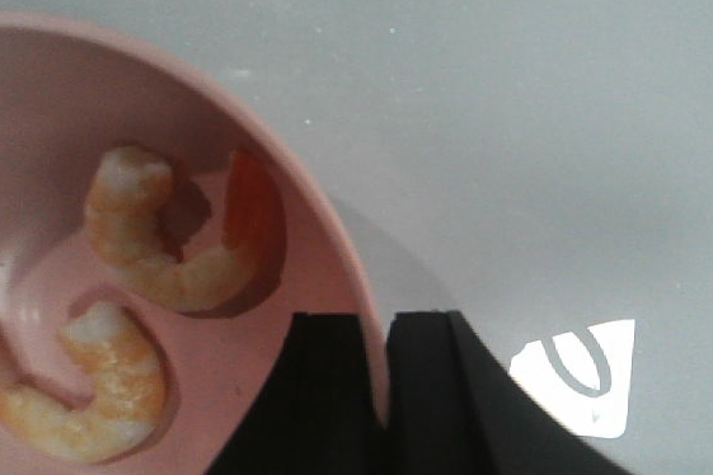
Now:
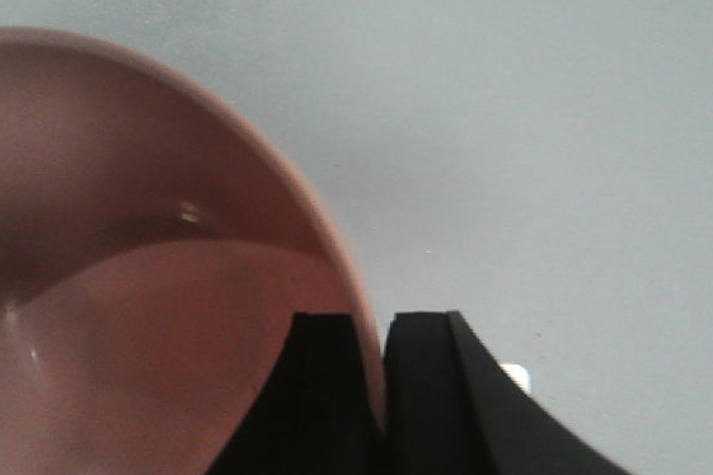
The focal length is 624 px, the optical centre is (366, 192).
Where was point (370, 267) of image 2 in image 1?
hidden
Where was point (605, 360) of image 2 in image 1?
out of view
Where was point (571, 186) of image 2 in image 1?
out of view
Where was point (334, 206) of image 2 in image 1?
hidden
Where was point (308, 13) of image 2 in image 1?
[368, 23]
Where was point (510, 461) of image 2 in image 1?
on the gripper
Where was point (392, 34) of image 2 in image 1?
[512, 60]
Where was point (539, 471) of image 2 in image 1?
on the gripper
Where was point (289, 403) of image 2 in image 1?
on the gripper
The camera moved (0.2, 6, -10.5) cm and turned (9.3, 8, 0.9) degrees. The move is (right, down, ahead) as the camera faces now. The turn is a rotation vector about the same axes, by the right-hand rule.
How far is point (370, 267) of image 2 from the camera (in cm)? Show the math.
Same point in image 1: hidden, so can't triangulate
Estimated depth ≈ 25.8 cm
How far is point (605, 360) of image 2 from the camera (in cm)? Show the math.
Same point in image 1: out of view, so can't triangulate
Estimated depth ≈ 25.7 cm
